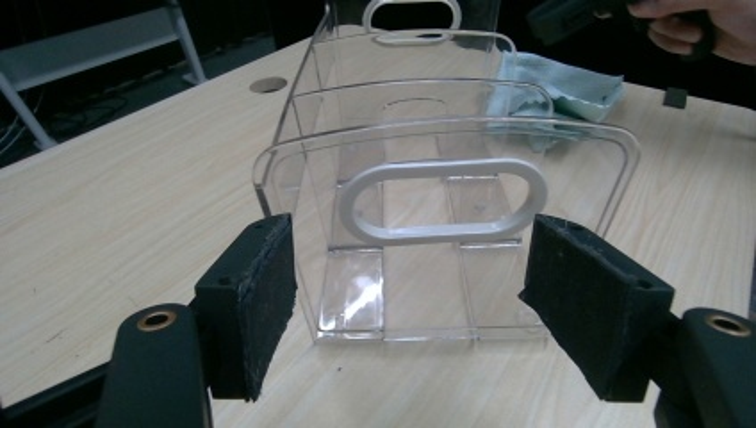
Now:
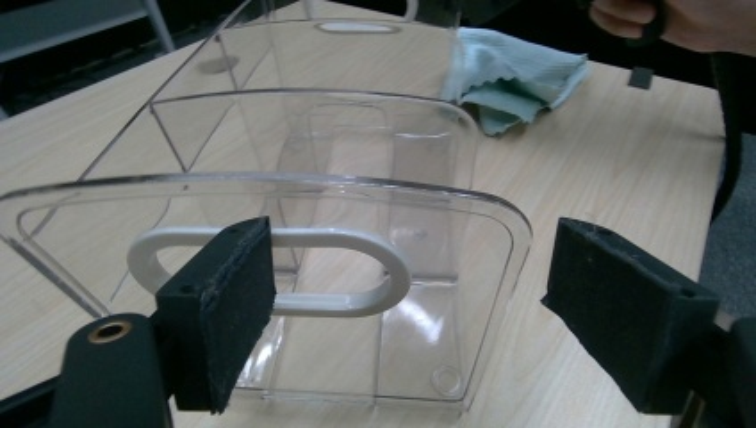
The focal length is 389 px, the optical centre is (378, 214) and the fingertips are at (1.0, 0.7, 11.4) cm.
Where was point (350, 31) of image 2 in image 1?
[403, 43]
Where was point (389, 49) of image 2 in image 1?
[437, 63]
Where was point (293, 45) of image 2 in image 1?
[352, 60]
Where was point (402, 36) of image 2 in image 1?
[449, 48]
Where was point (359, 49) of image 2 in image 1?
[409, 63]
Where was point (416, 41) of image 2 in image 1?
[462, 55]
